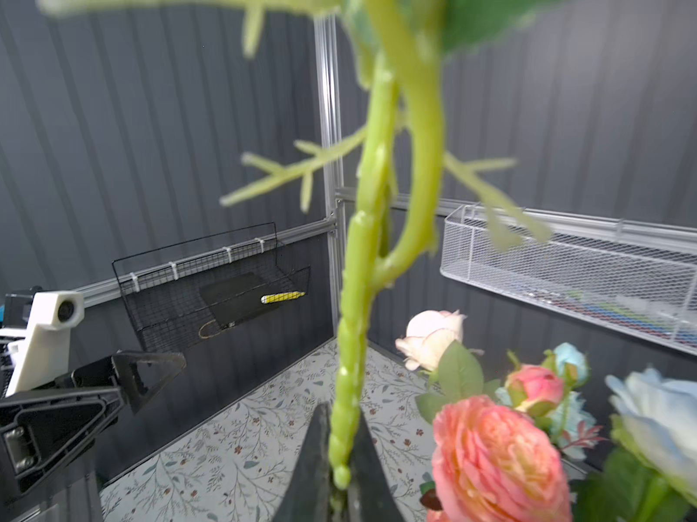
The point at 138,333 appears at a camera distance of 62.2 centimetres.
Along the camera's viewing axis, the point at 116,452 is 65.8 centimetres out.
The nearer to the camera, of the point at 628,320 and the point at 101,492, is the point at 628,320.
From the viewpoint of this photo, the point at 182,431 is 75.7 centimetres away.
